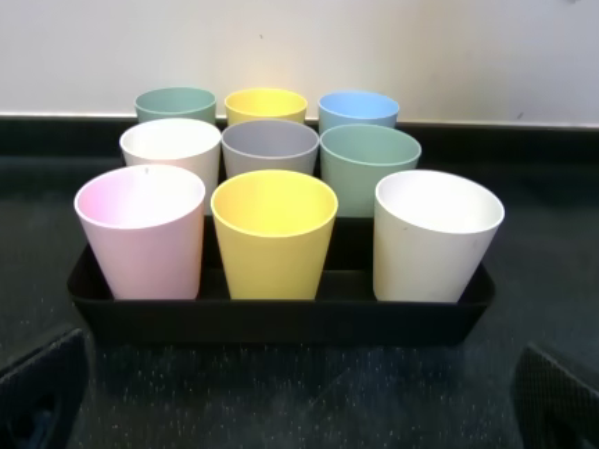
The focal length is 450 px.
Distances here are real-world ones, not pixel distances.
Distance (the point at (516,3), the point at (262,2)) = 9.5 in
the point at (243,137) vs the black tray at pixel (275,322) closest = The black tray at pixel (275,322)
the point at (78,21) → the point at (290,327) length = 14.2 in
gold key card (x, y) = Not found
